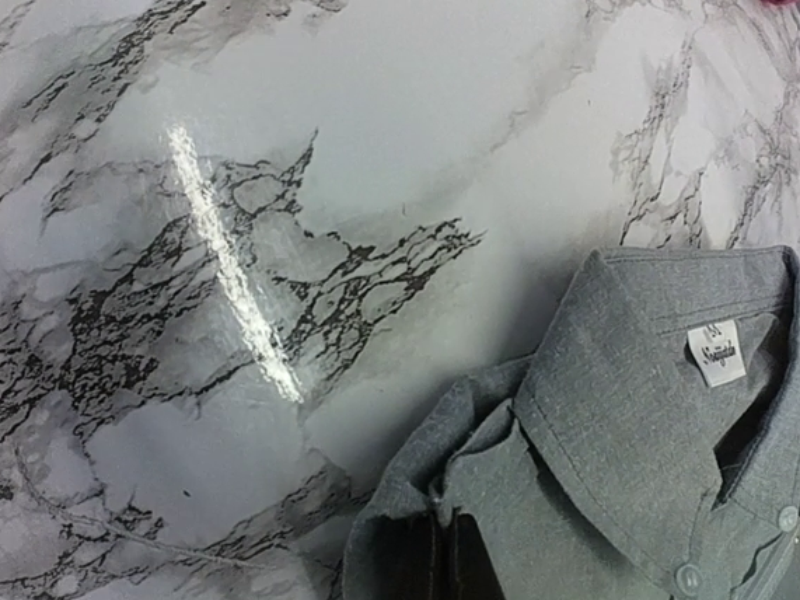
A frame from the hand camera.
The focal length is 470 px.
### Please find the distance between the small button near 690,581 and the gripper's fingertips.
Around 11.5 centimetres.

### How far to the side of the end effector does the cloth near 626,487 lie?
Right by 5.5 centimetres.

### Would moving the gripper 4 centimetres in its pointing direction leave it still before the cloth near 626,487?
No.

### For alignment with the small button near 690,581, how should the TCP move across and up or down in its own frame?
Right by 9.1 centimetres, then down by 6.8 centimetres.

